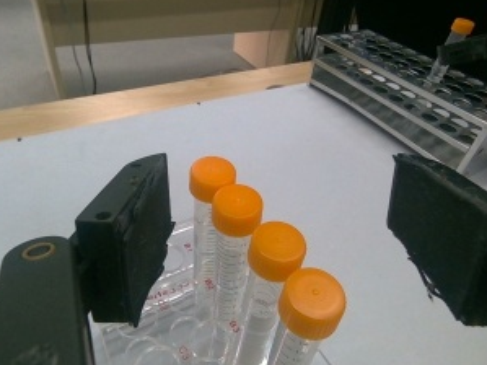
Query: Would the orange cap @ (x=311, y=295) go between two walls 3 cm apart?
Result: Yes.
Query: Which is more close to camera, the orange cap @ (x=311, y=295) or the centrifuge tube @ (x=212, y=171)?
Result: orange cap
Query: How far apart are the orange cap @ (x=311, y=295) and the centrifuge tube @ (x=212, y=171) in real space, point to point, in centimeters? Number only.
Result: 6.8
